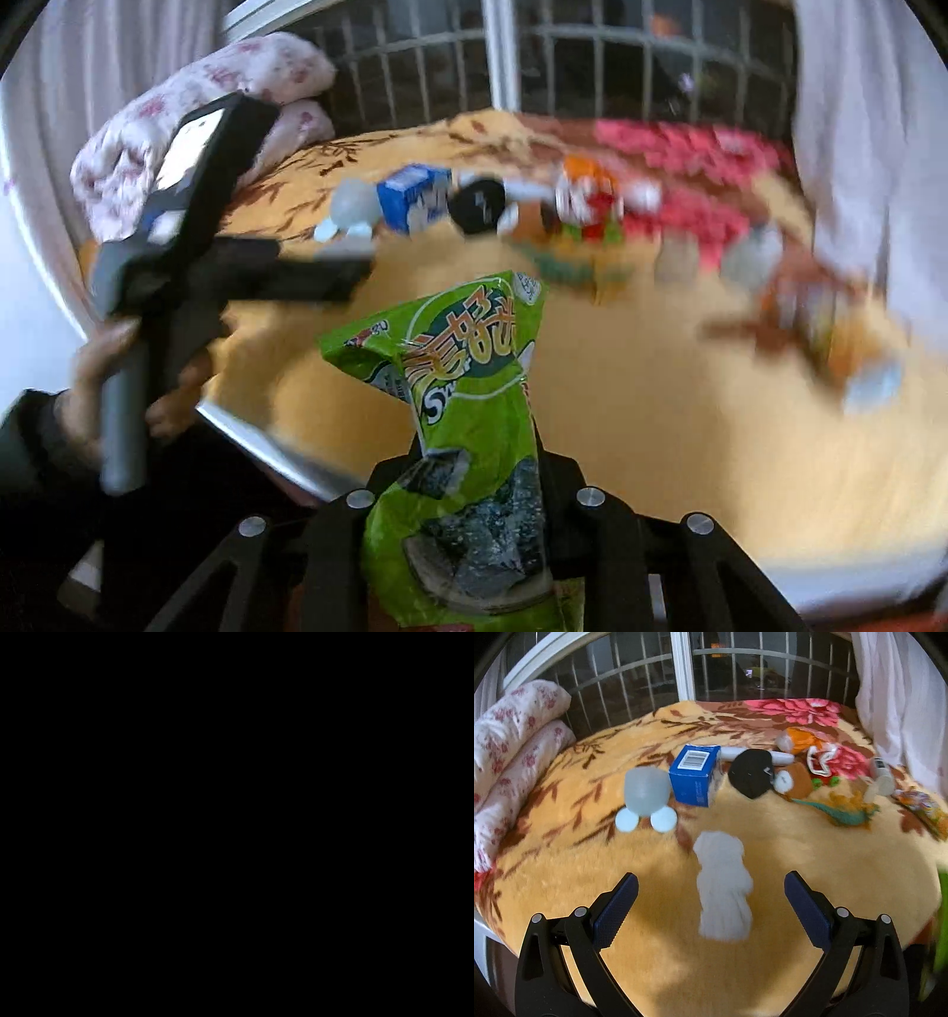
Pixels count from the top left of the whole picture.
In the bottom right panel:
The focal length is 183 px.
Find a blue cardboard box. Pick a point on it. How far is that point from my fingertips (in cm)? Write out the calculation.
Where the fingertips would meet: pixel (711, 872), depth: about 13.1 cm
Blue cardboard box: pixel (696, 775), depth: about 19.5 cm
Forward = object depth - fingertip depth = 19.5 - 13.1 = 6.4 cm
Right of the fingertips: about -1.7 cm
Down from the fingertips: about -8.8 cm
Straight-line distance = sqrt(forward^2 + right^2 + down^2) = sqrt(6.4^2 + (-1.7)^2 + (-8.8)^2) = 11.0 cm
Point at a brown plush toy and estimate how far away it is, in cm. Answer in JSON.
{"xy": [796, 780], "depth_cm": 21.5}
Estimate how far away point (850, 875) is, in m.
0.13
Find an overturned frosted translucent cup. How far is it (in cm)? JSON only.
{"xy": [645, 790], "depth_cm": 19.5}
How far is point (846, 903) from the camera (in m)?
0.11
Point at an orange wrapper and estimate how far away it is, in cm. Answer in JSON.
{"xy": [803, 739], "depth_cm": 24.0}
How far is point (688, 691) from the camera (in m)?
0.47
